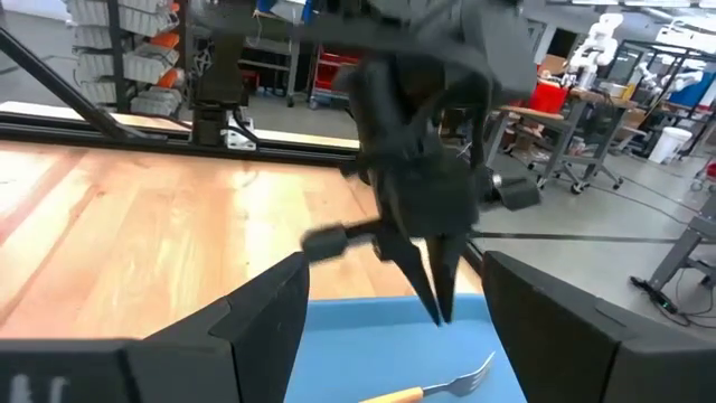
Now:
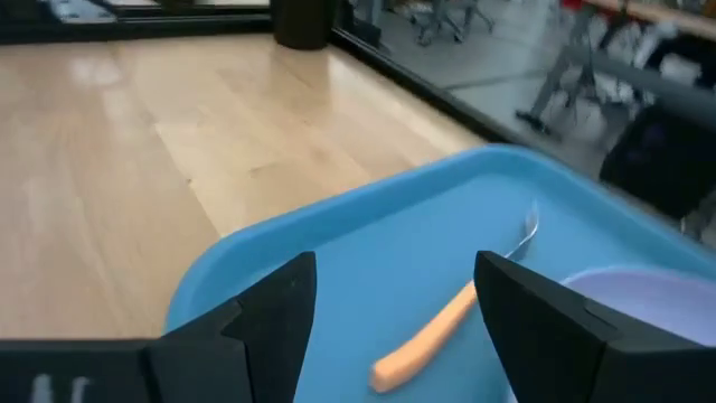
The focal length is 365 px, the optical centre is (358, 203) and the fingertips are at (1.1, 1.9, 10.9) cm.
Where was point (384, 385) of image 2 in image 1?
out of view
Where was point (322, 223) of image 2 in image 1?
[318, 315]
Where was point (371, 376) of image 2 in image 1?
out of view
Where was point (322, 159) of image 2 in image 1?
[346, 275]
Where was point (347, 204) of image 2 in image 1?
[347, 307]
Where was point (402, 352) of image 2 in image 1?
out of view
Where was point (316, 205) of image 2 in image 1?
[322, 300]
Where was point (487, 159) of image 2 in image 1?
[475, 305]
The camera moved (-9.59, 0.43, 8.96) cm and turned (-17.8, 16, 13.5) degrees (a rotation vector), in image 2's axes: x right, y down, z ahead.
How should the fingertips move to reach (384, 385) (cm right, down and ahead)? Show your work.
In image 1: out of view, so can't triangulate
Estimated depth ≈ 17.4 cm
Right of the camera = (x − centre x) × depth / focal length = (384 − 358) × 17.4 / 365 = 1.2 cm
Down from the camera = (y − centre y) × depth / focal length = (385 − 203) × 17.4 / 365 = 8.7 cm
Offset = (right, down, depth) − fingertips = (1.2, 8.7, 17.4) − (1.1, 1.9, 10.9) = (0.1, 6.8, 6.5) cm
Between the fingers? no
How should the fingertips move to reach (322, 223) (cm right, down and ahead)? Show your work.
In image 1: (318, 315)
Lens distortion: small
With the camera's turn undone = (318, 315) rotated by (17.8, -16, -13.5) degrees = (229, 220)
Shift in x = 229 − 322 = -93 px
Pixels from centre = 229 − 358 = -129 px
Depth = (focal length × move right − pixels from centre × move ahead) / shift = (365 × (-9.59) − (-129) × 8.96) / (-93) = (-3500.35 − (-1155.84)) / (-93) = -2344.51 / (-93) = 25.2 cm
Right of the camera = (x − centre x) × depth / focal length = (322 − 358) × 25.2 / 365 = -2.5 cm
Down from the camera = (y − centre y) × depth / focal length = (223 − 203) × 25.2 / 365 = 1.4 cm
Offset = (right, down, depth) − fingertips = (-2.5, 1.4, 25.2) − (1.1, 1.9, 10.9) = (-3.6, -0.5, 14.3) cm
Between the fingers? no
